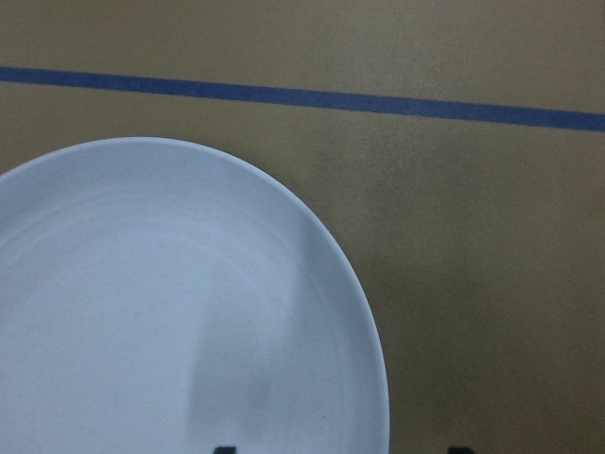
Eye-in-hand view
Pixel [198, 343] lies at roughly 0.19 m from the camera.
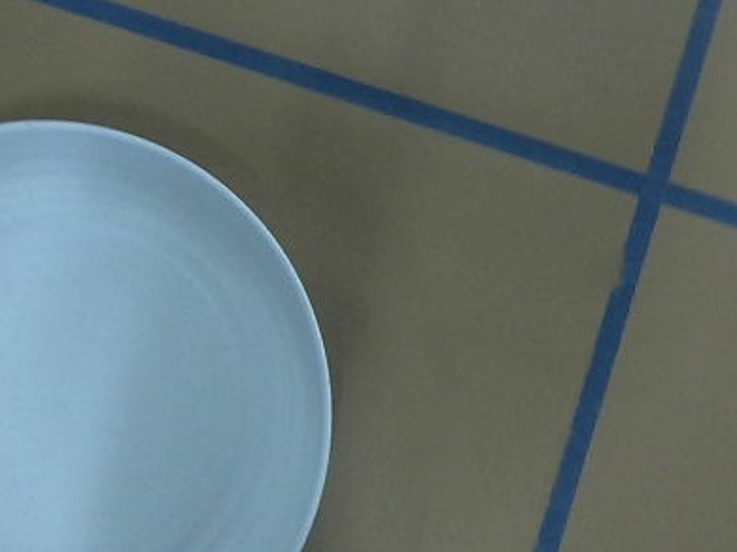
Pixel [167, 273] lies at roughly 0.37 m from the camera.
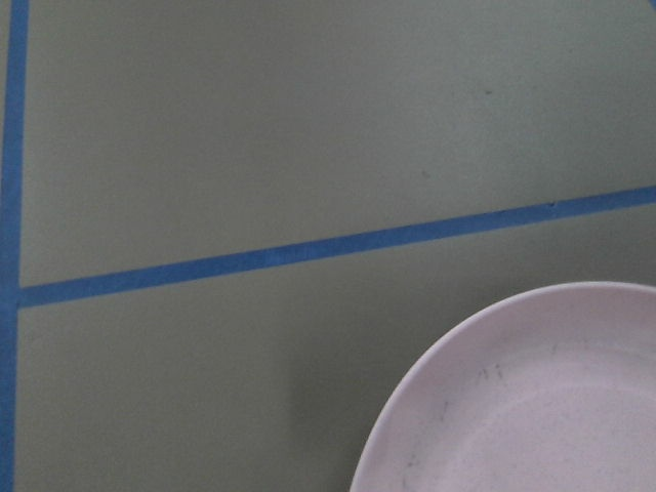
Pixel [92, 196] lies at roughly 0.24 m from the camera.
